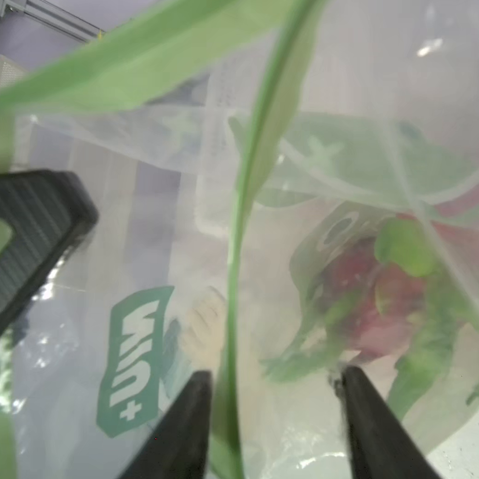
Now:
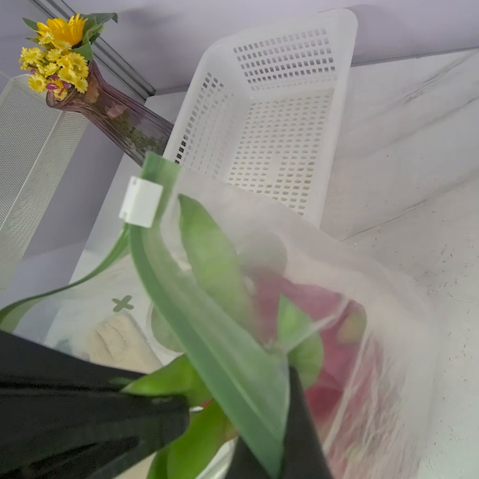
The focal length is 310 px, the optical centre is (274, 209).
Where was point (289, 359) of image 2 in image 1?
moved
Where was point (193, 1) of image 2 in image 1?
out of view
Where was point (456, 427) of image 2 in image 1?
out of view
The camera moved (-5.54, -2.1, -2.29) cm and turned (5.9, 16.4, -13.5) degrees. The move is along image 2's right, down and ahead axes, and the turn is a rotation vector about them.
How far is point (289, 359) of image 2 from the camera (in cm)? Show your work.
In image 1: it moved, so can't triangulate
Estimated depth ≈ 9.6 cm
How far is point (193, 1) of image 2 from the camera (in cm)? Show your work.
In image 1: out of view, so can't triangulate
Estimated depth ≈ 51.8 cm
